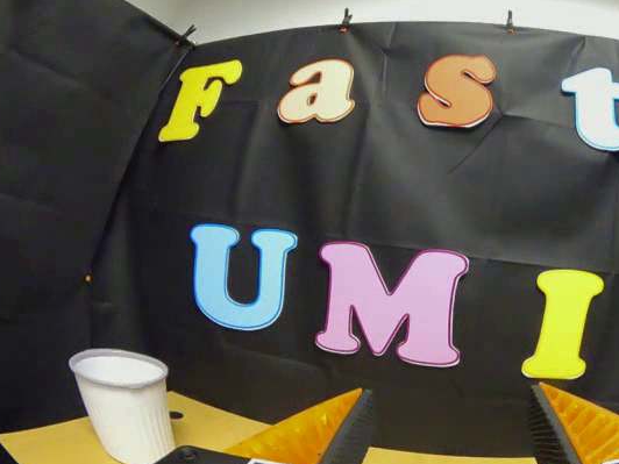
**Question:** Which one is less deep in the scene, the surface at (194,257) or the surface at (405,308)?
**Answer:** surface at (405,308)

**Question:** What depth does the camera see the surface at (192,354) at? Report lengths in millimeters.
**Answer:** 1048

**Question:** Is the surface at (203,56) nearer the camera than the surface at (400,77), or is it the reverse?
**Answer:** surface at (400,77)

**Question:** Does the surface at (278,225) appear deeper in the image than the surface at (533,312)?
**Answer:** yes

**Question:** Q: distance between the surface at (400,77) and the surface at (203,56)? Report lengths in millimeters.
**Answer:** 774

**Question:** how far is it the surface at (405,308) to the surface at (278,225)
Report lengths in millimeters.
**Answer:** 413

